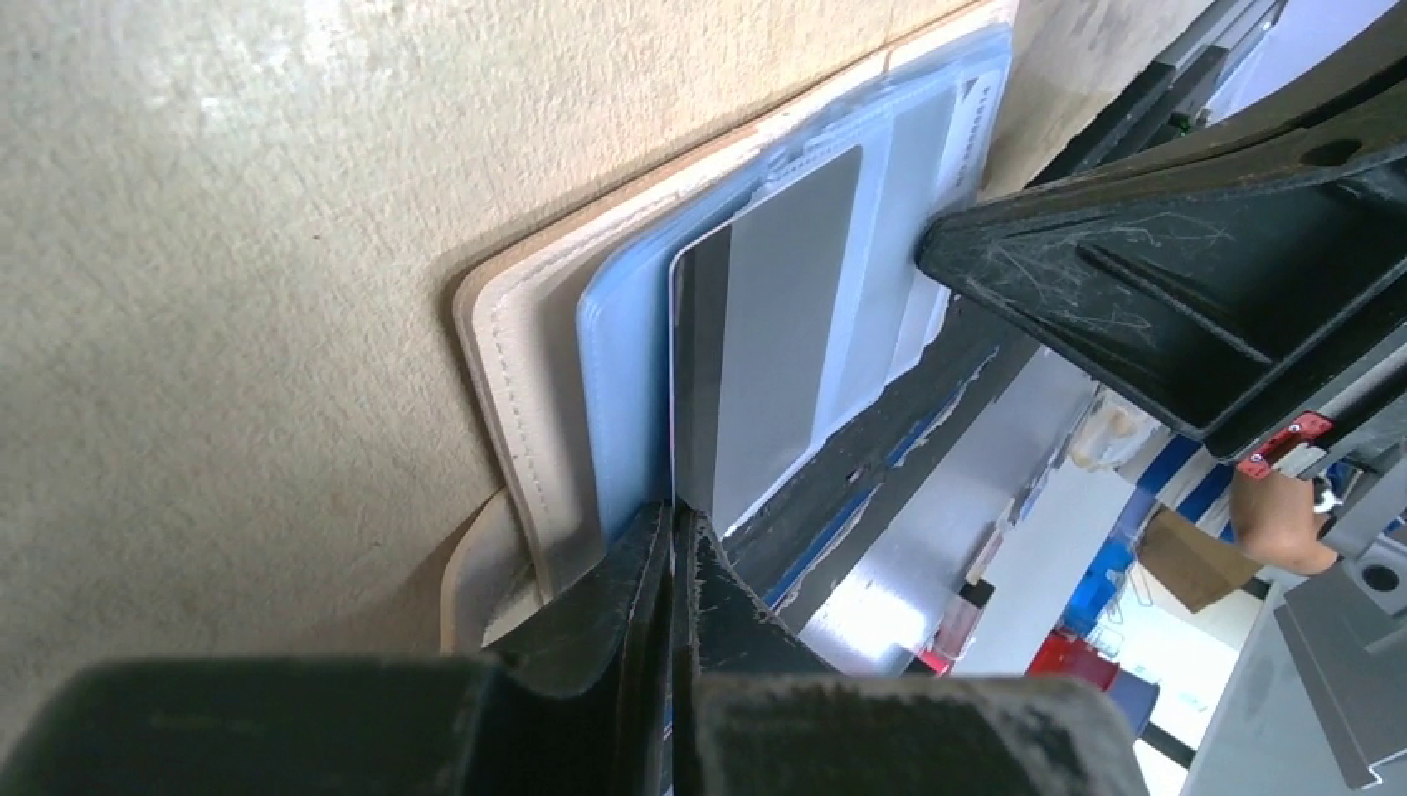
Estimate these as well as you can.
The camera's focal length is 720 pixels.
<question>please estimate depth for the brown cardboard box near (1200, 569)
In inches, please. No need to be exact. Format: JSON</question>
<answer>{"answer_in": 99}</answer>
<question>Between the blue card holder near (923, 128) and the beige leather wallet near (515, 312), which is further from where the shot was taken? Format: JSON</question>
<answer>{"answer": "blue card holder"}</answer>
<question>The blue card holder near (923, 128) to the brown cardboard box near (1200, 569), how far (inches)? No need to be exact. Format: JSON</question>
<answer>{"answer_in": 117}</answer>
